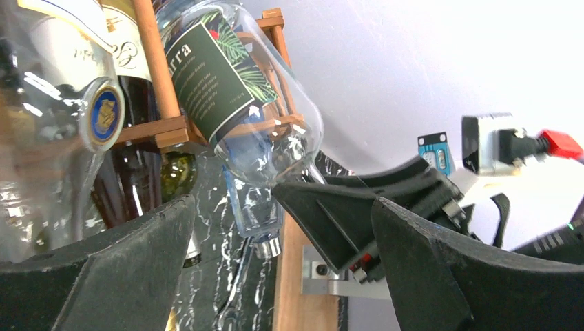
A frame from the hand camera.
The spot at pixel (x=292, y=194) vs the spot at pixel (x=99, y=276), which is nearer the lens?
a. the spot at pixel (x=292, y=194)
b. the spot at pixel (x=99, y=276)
b. the spot at pixel (x=99, y=276)
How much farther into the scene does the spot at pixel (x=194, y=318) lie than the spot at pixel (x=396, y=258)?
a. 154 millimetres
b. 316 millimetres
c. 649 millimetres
b. 316 millimetres
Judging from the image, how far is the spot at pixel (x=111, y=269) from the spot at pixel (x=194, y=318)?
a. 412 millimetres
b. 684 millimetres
a. 412 millimetres
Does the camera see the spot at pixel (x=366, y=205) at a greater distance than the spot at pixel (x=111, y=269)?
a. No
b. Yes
b. Yes
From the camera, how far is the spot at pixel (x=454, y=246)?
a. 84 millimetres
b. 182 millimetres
a. 84 millimetres
